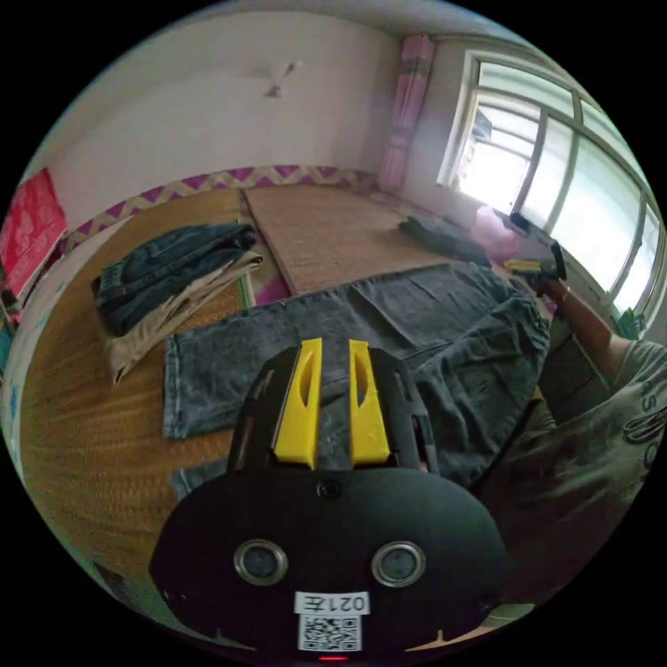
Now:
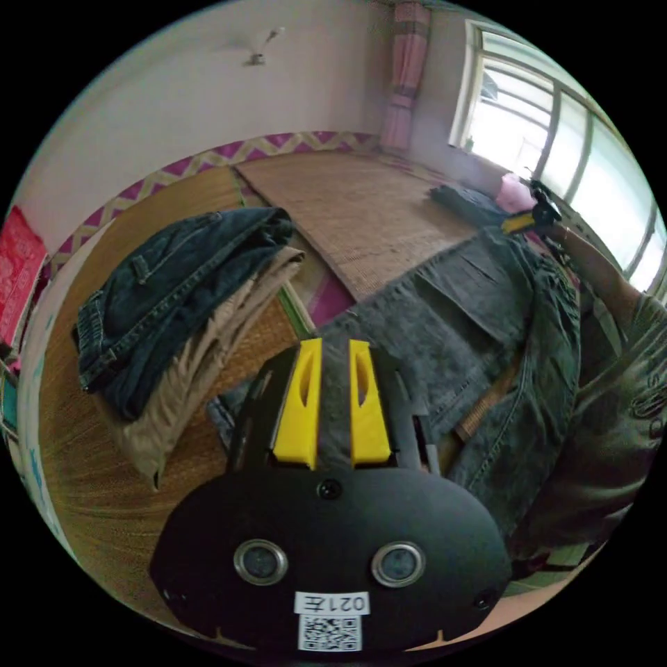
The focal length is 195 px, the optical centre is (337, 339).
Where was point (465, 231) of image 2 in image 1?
[421, 256]
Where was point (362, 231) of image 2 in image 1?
[318, 249]
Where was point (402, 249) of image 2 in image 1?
[345, 262]
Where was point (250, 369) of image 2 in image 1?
[203, 321]
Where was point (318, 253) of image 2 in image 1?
[275, 259]
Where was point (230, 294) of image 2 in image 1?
[204, 274]
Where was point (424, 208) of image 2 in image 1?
[387, 236]
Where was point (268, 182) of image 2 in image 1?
[263, 207]
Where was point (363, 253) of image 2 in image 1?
[311, 263]
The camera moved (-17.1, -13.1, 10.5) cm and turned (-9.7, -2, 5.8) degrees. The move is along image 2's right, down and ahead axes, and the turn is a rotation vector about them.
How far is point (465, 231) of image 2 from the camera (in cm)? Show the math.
Same point in image 1: (421, 256)
Lens distortion: too large to triangulate
Depth ≈ 67.4 cm
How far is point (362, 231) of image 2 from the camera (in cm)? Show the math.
Same point in image 1: (318, 249)
Lens distortion: too large to triangulate
Depth ≈ 56.2 cm
